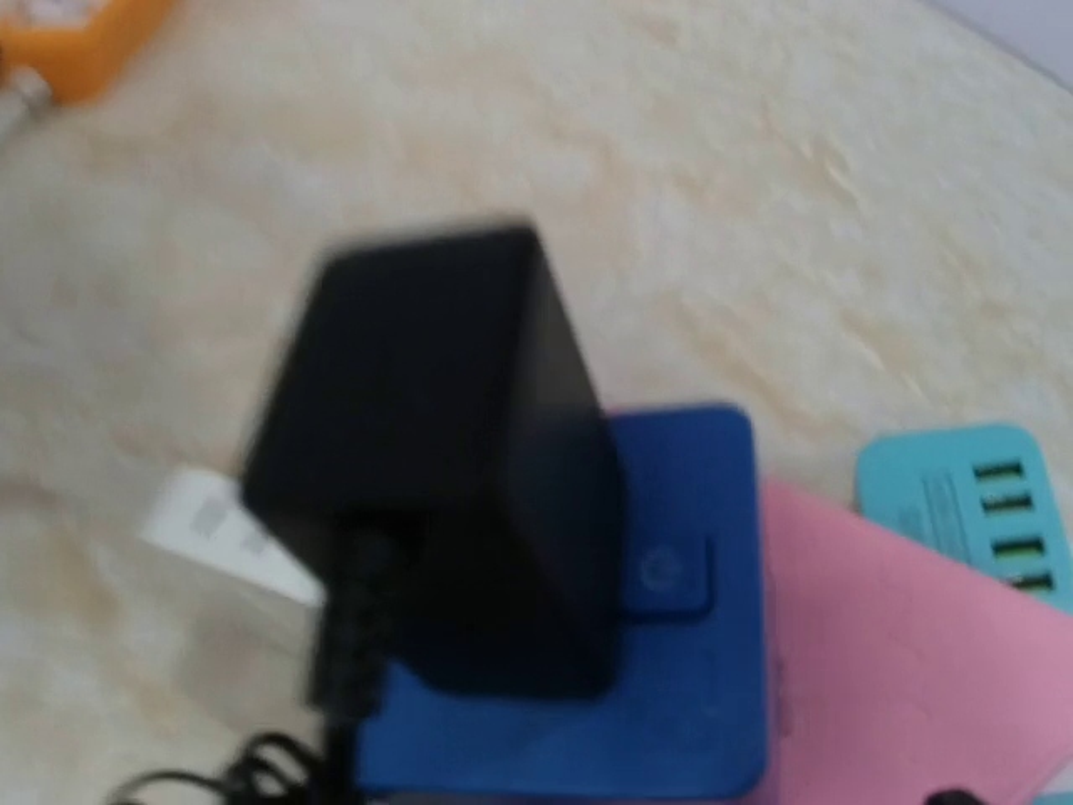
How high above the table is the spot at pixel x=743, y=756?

0.099 m.

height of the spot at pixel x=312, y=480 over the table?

0.133 m.

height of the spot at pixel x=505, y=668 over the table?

0.101 m.

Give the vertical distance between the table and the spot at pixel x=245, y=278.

0.000 m.

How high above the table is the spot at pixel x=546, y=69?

0.000 m.

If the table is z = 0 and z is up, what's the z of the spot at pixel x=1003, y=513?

0.043 m.

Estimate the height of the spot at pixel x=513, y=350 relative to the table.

0.138 m.

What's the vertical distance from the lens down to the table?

0.196 m.

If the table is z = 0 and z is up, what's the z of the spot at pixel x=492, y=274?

0.138 m.

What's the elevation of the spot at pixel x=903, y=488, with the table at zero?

0.036 m.

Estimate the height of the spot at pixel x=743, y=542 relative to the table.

0.099 m.

